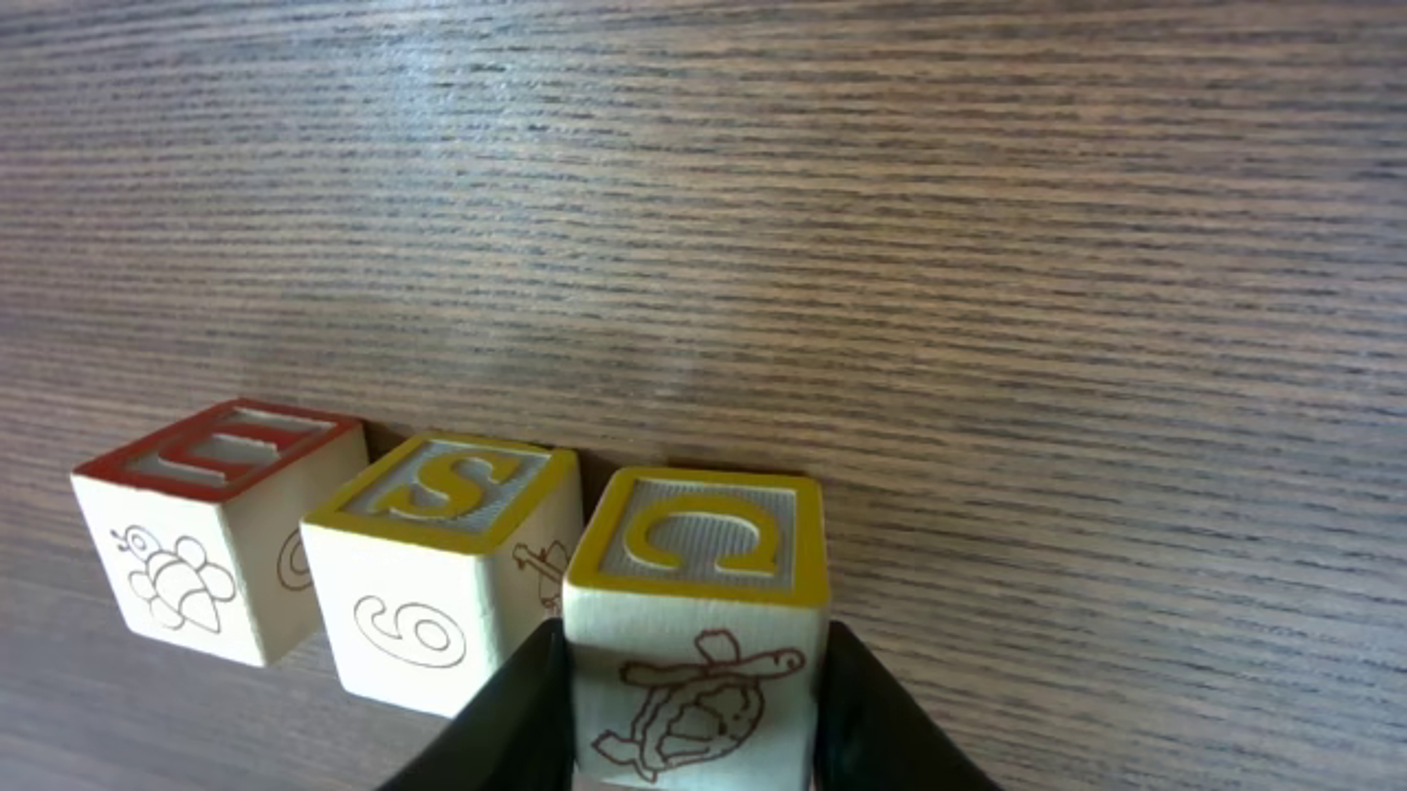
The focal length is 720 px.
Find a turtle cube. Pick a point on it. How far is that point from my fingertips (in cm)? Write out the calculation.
Where the fingertips would meet: pixel (695, 655), depth ≈ 9.5 cm
Turtle cube: pixel (695, 603), depth ≈ 7.6 cm
Ahead = object depth - fingertip depth = 7.6 - 9.5 = -1.9 cm
Right of the fingertips ≈ 0.0 cm
Down from the fingertips ≈ -1.2 cm
Total distance = sqrt(ahead^2 + right^2 + down^2) = sqrt((-1.9)^2 + 0.0^2 + (-1.2)^2) = 2.2 cm
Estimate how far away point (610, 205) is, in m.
0.097
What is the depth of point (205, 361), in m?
0.130
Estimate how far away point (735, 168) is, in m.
0.091
